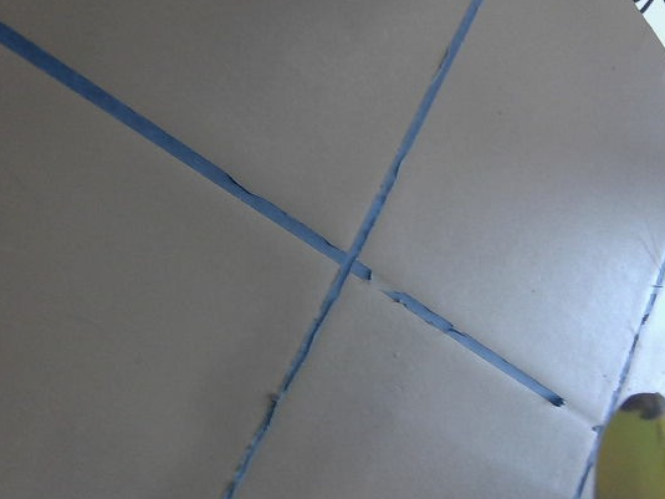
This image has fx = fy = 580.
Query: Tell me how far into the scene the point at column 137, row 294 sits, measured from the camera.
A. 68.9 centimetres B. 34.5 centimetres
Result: B. 34.5 centimetres
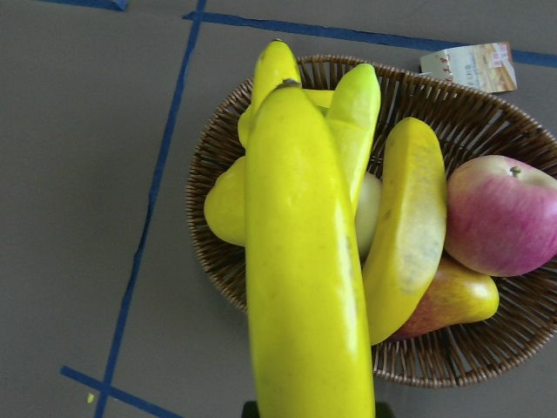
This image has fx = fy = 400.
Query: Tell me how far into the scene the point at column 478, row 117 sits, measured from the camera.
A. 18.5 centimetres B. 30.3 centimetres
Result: B. 30.3 centimetres
